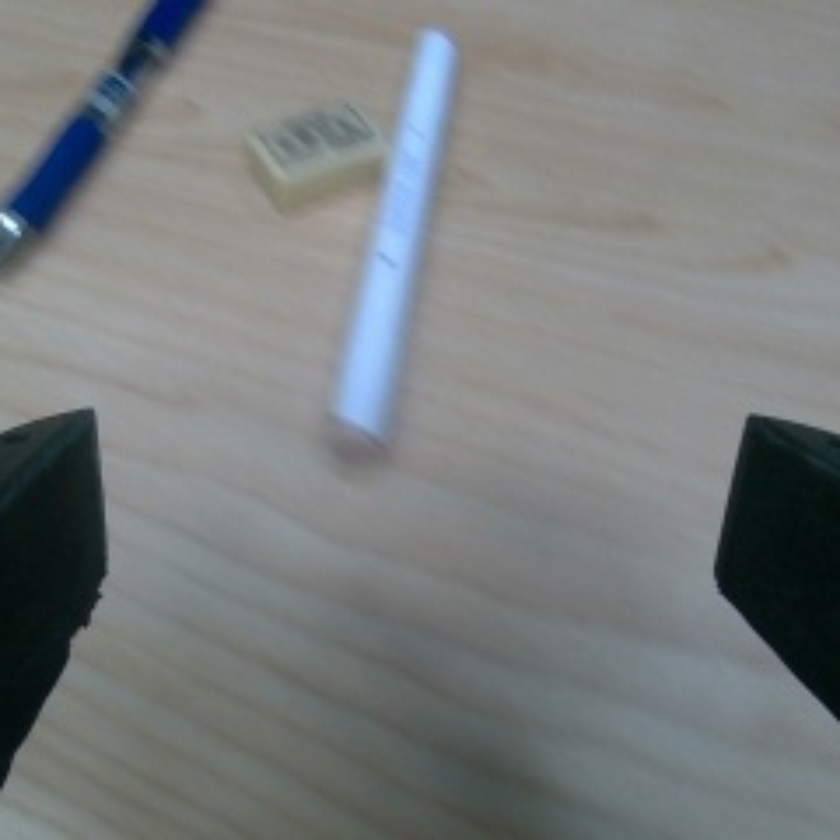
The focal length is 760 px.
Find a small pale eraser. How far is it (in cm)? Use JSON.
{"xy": [316, 148], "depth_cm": 19.8}
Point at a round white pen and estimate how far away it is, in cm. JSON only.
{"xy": [365, 404], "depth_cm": 15.7}
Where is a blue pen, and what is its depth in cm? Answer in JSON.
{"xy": [22, 218], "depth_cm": 19.1}
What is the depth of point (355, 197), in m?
0.205
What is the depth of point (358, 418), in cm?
15.6
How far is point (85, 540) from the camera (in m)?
0.089
